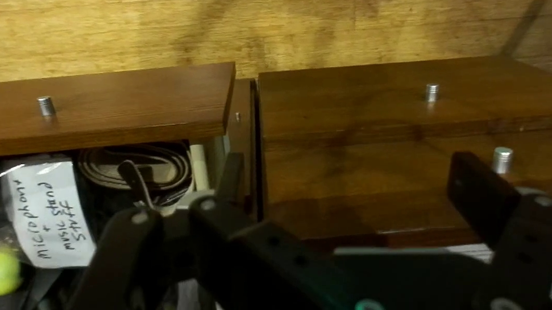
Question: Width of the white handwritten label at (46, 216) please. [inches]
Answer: 2.9 inches

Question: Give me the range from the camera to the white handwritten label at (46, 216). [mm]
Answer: 384 millimetres

